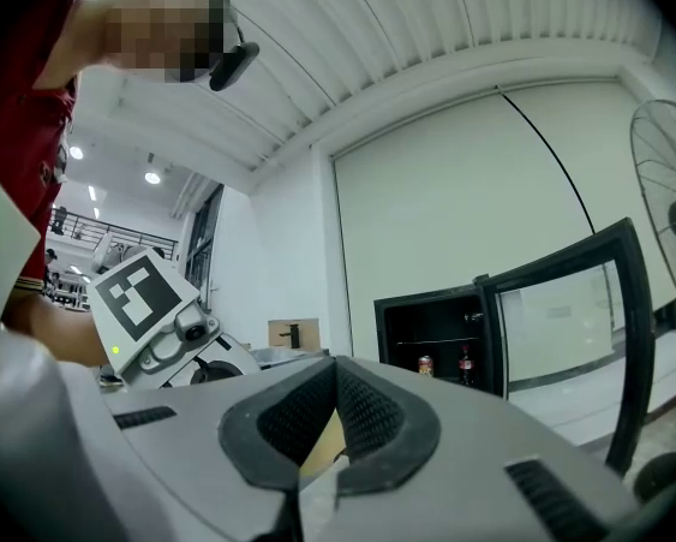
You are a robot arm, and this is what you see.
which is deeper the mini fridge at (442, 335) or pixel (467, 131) Pixel (467, 131).
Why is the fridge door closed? The fridge door isn't closed; it is standing open.
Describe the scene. A gripper with black textured fingers points into a bright room with white walls and a ribbed white ceiling. A small black fridge stands open on the right with a few drinks inside. On the left, a person in a red shirt is beside a device with a black and white square marker.
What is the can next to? The can is next to a dark bottle inside the open black fridge.
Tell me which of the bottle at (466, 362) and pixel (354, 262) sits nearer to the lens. The bottle at (466, 362).
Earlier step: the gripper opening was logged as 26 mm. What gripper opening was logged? 26 mm
